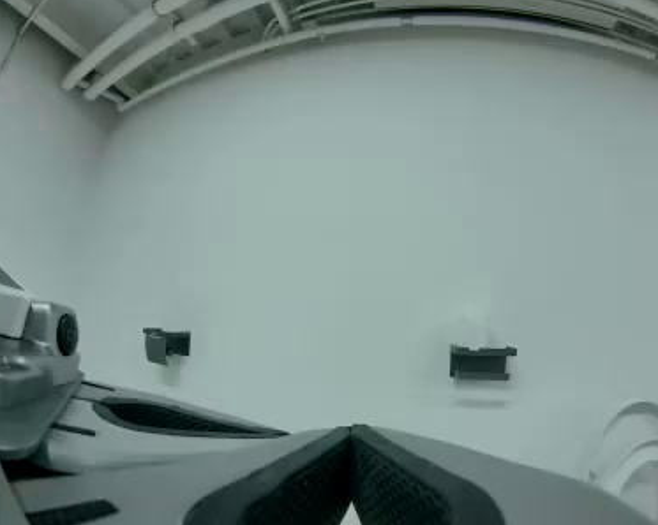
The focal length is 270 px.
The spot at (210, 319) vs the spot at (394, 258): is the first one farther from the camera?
Yes
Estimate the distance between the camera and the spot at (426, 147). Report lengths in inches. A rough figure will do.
About 36 inches
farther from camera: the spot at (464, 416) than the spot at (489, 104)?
No
